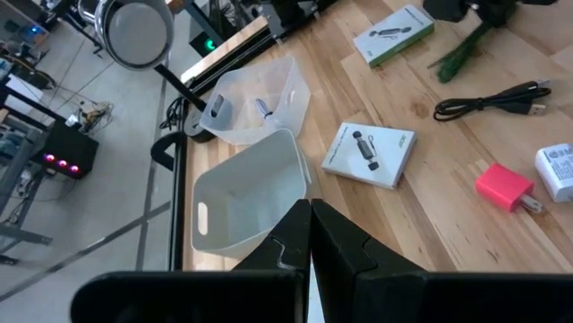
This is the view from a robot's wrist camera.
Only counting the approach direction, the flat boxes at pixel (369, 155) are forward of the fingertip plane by 29.3cm.
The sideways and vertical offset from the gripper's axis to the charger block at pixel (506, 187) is 20.9cm right and 6.6cm down.
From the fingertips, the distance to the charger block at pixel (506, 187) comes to 27.6cm.
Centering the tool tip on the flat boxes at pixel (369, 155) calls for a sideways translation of 10.3cm right.
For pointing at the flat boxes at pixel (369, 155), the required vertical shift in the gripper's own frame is down.
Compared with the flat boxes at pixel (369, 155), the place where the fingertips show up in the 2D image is lower.
